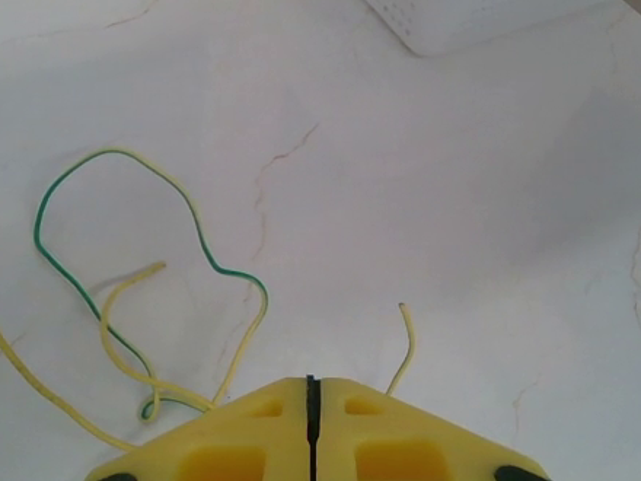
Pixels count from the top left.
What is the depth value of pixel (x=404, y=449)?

Close to 7.4 centimeters.

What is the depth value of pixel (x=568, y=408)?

Close to 33.8 centimeters.

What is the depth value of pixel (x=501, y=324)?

Close to 35.8 centimeters.

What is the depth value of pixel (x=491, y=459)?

Close to 6.9 centimeters.

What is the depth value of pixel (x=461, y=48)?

Close to 48.7 centimeters.

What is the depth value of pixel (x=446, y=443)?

Close to 7.2 centimeters.

